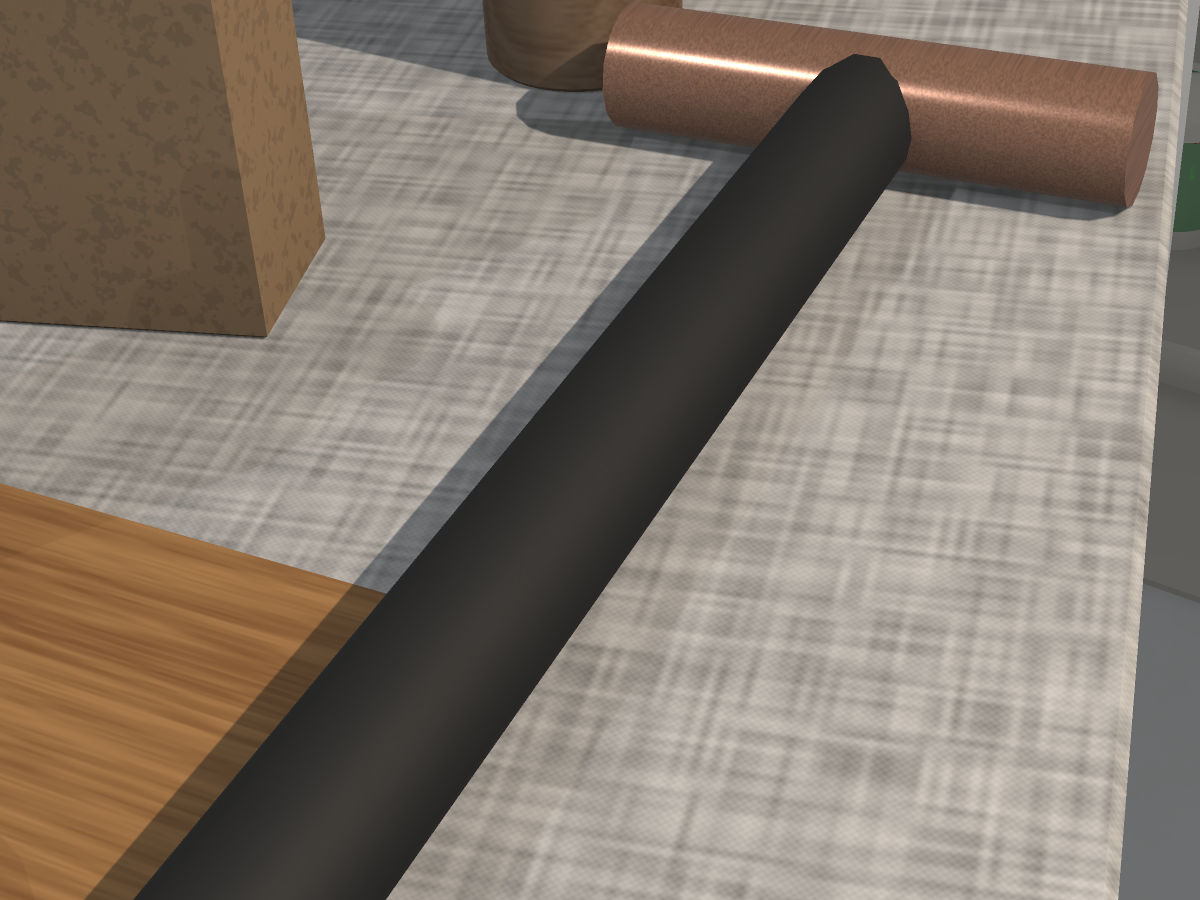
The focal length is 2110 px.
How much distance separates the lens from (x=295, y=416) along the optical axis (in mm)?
373

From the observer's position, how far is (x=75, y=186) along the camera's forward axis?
1.255 ft

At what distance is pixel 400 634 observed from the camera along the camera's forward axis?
0.283 m

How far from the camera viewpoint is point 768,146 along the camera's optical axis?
39.5 cm

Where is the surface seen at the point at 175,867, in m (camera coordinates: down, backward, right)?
(0.050, -0.252, -0.051)

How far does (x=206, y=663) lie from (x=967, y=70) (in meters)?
0.195

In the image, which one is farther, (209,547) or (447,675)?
(209,547)

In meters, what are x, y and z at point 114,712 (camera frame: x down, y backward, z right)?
(0.039, -0.311, -0.071)

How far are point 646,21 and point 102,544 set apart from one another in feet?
0.554

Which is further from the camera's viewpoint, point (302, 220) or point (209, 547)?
point (302, 220)

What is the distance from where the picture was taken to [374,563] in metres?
0.337

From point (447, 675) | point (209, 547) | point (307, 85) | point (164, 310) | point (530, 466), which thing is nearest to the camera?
point (447, 675)

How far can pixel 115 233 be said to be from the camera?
387 millimetres

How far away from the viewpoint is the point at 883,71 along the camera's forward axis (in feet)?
1.373

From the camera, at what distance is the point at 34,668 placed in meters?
0.320

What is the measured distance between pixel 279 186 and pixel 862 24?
166 mm

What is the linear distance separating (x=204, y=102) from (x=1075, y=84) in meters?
0.166

